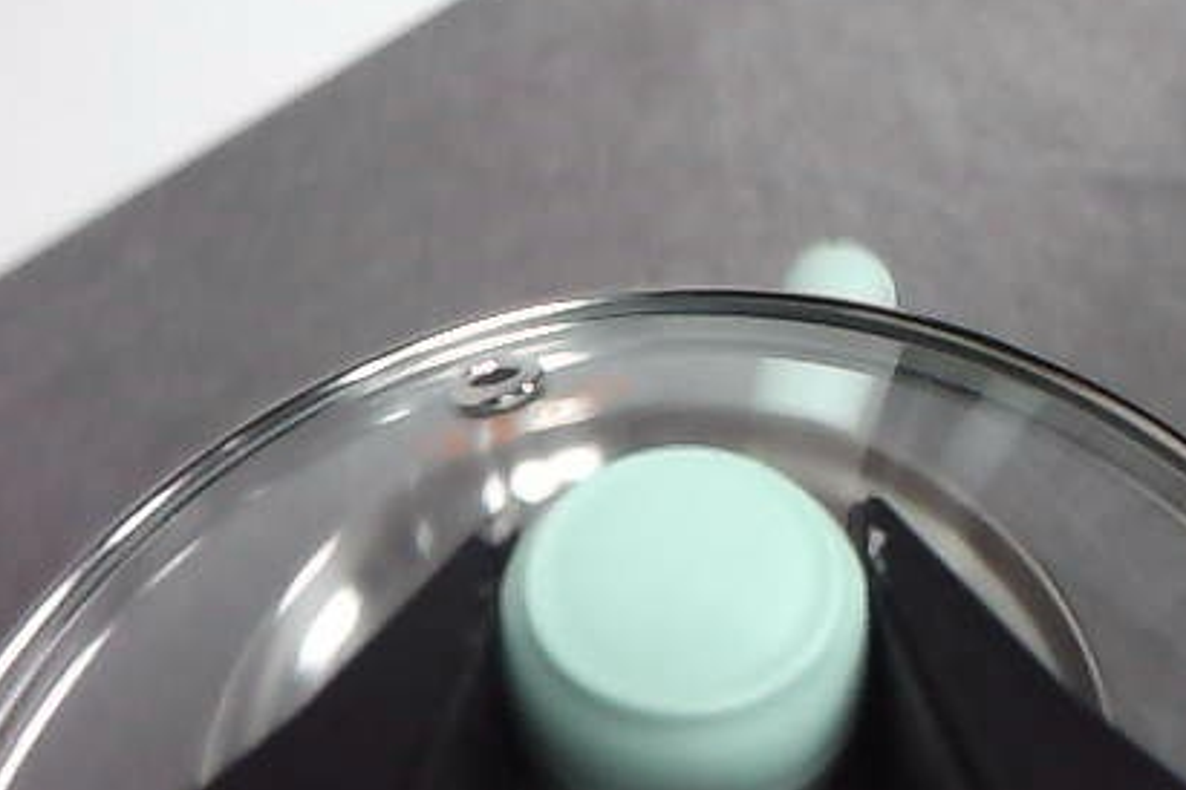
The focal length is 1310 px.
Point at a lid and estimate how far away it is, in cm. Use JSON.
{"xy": [1161, 589], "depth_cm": 16.3}
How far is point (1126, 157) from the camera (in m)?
0.60
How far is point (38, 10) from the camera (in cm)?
54.2
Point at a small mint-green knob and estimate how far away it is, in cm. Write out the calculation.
Pixel: (685, 612)
Edges: (506, 645), (864, 645)
Span in pixels = 864 − 506 = 358 px
True span ≈ 2.8 cm
Distance from the camera = focal length × true span / span in pixels = 1310 × 2.8 / 358 = 10.2 cm
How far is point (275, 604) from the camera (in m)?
0.17
